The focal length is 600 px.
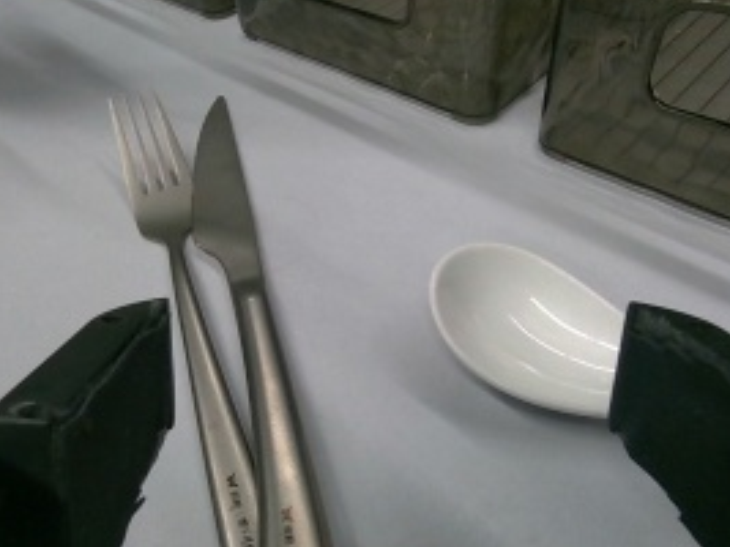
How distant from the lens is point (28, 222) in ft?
0.702

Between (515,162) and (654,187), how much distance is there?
45 mm

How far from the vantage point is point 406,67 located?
9.37 inches

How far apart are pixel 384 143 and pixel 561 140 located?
64mm

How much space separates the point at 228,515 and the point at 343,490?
27mm

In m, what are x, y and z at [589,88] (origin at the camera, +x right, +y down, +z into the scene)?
(0.070, -0.058, 0.192)

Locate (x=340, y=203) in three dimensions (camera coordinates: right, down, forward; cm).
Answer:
(-0.9, -2.4, 20.7)

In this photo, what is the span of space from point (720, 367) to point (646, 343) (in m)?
0.014

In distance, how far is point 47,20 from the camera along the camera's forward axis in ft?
1.118

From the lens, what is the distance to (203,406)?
153 mm

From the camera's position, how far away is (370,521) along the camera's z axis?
0.433ft

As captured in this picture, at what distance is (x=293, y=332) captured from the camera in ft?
0.558

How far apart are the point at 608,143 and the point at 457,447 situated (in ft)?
0.378

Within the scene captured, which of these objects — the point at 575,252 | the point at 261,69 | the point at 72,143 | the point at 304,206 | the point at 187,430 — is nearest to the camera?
the point at 187,430

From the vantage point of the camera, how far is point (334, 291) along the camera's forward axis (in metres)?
0.179

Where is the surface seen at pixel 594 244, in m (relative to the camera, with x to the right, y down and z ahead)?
(0.070, -0.009, 0.185)

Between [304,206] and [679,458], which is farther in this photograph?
[304,206]

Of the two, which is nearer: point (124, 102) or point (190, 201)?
point (190, 201)

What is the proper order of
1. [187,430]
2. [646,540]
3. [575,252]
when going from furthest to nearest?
[575,252], [187,430], [646,540]

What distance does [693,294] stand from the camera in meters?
0.169

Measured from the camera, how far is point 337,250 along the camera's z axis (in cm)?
19.1

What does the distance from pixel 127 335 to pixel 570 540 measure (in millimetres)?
102

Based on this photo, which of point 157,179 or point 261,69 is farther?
point 261,69
